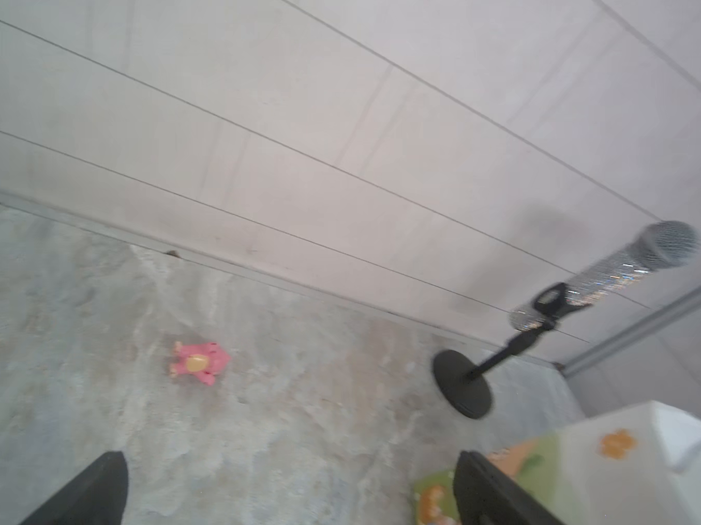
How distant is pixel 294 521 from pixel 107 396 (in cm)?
21.6

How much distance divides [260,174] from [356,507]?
0.38 metres

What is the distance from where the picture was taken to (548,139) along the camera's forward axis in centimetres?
49.0

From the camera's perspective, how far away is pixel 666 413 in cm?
28.5

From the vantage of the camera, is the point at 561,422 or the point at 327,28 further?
the point at 561,422

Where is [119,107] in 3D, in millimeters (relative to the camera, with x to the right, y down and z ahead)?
(-267, -168, 361)

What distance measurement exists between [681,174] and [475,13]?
0.40m

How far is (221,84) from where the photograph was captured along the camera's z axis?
37.0 centimetres

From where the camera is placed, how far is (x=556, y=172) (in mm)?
528

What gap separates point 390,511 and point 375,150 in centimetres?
39.9

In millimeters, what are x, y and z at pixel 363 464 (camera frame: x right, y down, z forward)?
(12, 222, 413)

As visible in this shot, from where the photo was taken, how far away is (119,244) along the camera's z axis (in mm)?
415

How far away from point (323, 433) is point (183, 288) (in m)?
0.24

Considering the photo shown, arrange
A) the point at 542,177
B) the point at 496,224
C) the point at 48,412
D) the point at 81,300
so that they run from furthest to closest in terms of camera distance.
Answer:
the point at 496,224
the point at 542,177
the point at 81,300
the point at 48,412

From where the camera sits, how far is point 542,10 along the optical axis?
39.0 centimetres

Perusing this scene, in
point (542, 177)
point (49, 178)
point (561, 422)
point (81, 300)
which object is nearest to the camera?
point (81, 300)

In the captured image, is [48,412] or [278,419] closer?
[48,412]

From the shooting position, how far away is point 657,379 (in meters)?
0.78

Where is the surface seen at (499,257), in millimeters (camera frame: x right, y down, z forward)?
(238, -7, 622)

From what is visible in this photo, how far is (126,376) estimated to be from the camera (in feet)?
1.07

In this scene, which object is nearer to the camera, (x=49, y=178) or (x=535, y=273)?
(x=49, y=178)

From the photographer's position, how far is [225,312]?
0.44 meters

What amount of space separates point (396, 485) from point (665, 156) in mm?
536
